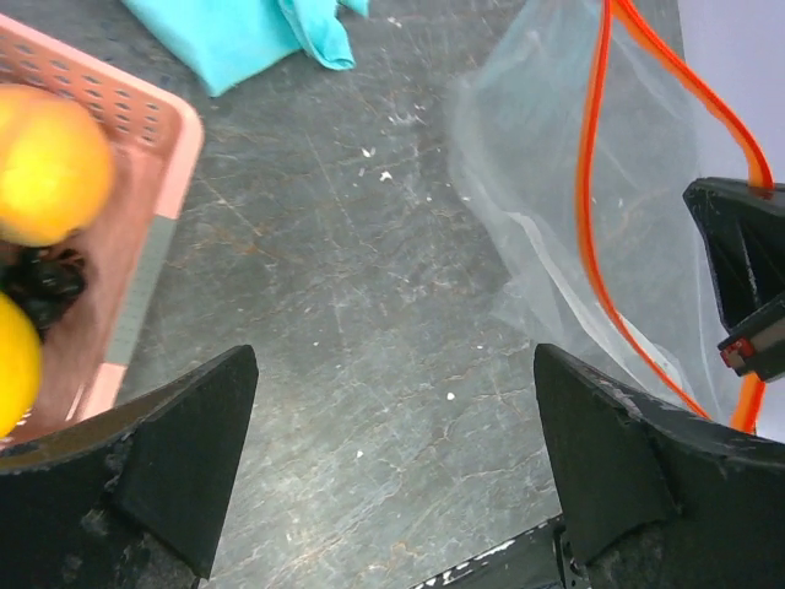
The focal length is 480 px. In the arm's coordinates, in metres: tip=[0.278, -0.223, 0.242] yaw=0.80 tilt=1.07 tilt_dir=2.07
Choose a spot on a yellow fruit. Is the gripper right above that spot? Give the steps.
Yellow fruit: at (55, 152)
Where the gripper would land: (245, 352)
Offset right in the image ≈ -0.111 m
Offset up in the image ≈ 0.099 m
Image right, in the arm's axes = (cos(yaw), sin(yaw)) = (cos(0.80), sin(0.80)) = (0.697, 0.717)
Image up, in the arm's axes = (-sin(yaw), cos(yaw)) = (-0.717, 0.697)
Move = offset right × image right + offset up × image up = -0.111 × (0.697, 0.717) + 0.099 × (-0.717, 0.697) = (-0.148, -0.011) m
Target = tip + move = (0.278, -0.223) + (-0.148, -0.011) = (0.130, -0.234) m
Distance to move = √((-0.148)² + (-0.011)²) = 0.148 m
Lined up (within 0.02 m)? 0.148 ≥ 0.02, so no
